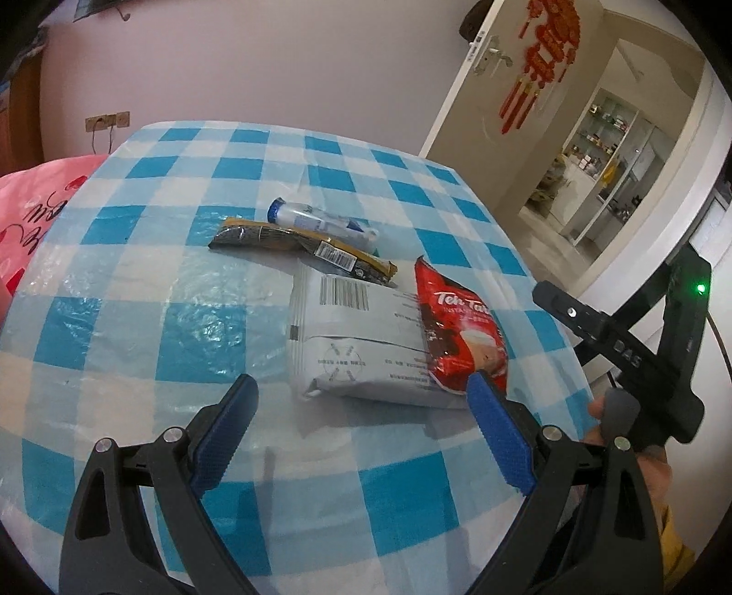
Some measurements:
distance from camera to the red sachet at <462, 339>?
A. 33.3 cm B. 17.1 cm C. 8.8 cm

B. 17.1 cm

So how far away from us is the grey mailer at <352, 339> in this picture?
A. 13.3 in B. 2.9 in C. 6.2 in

C. 6.2 in

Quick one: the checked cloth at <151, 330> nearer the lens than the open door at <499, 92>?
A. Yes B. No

A. Yes

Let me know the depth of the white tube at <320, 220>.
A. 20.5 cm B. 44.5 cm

A. 20.5 cm

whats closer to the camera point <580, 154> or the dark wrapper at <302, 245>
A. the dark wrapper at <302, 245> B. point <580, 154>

A. the dark wrapper at <302, 245>

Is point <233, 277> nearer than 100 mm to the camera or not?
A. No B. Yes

A. No

